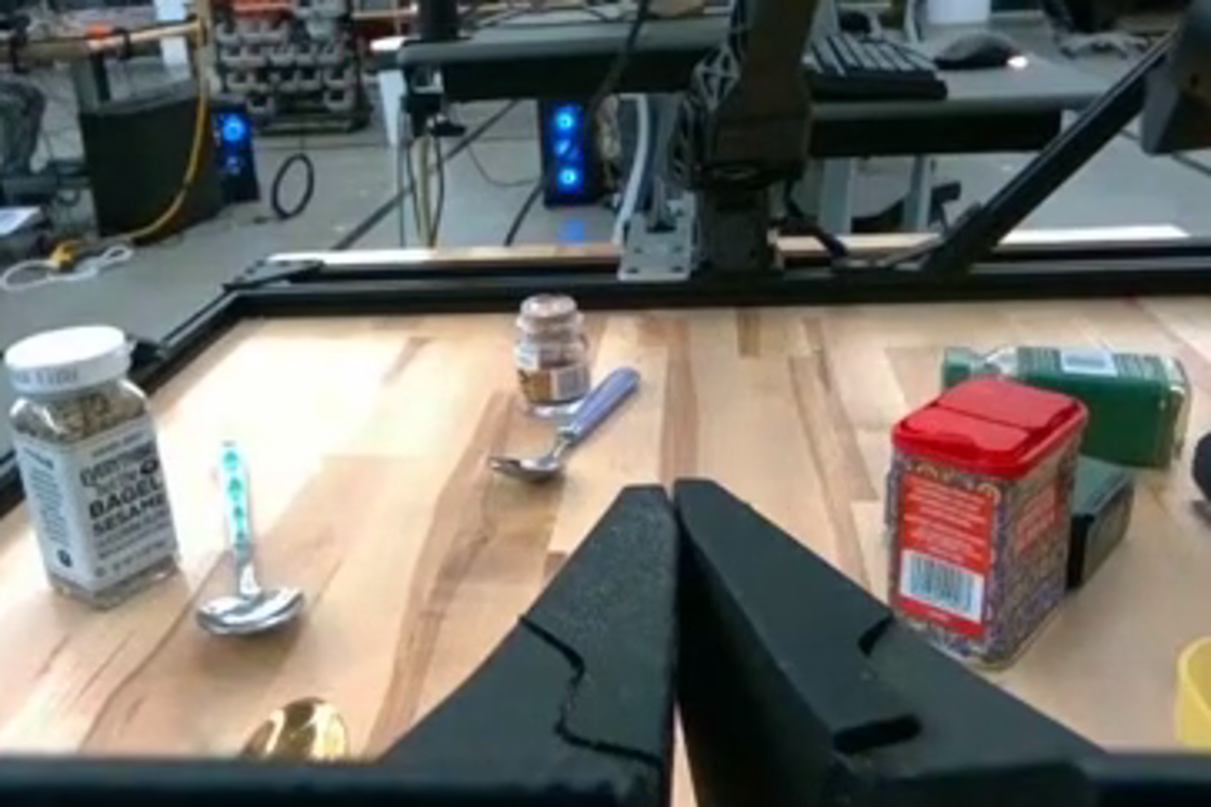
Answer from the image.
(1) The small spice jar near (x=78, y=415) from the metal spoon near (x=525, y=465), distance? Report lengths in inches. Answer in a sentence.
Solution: The Euclidean distance from the small spice jar near (x=78, y=415) to the metal spoon near (x=525, y=465) measures 7.9 in.
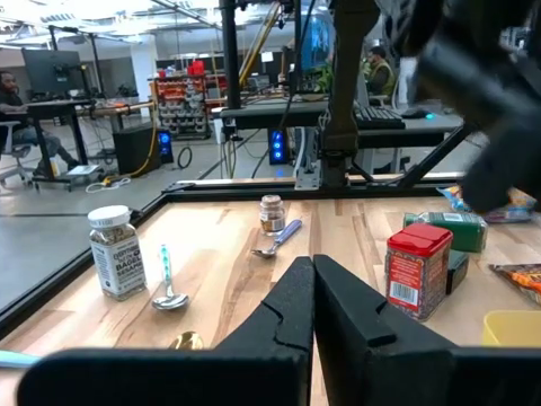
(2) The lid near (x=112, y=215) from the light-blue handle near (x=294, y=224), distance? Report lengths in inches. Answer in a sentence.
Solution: The Euclidean distance from the lid near (x=112, y=215) to the light-blue handle near (x=294, y=224) measures 11.6 in.
